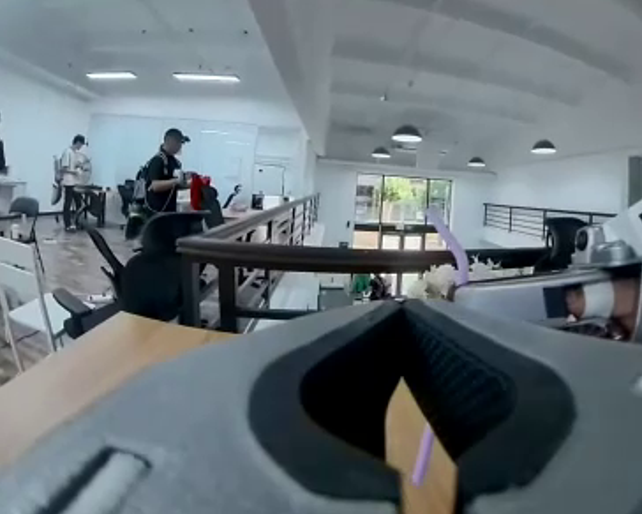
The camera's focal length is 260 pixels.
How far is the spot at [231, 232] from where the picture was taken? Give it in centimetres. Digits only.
133.9
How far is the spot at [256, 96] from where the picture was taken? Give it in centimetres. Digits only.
499.7
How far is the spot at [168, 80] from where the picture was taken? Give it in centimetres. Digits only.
479.6
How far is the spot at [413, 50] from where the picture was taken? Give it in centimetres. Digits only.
335.3
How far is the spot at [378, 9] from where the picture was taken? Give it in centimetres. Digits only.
252.0
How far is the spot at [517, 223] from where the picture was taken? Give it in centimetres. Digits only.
575.8
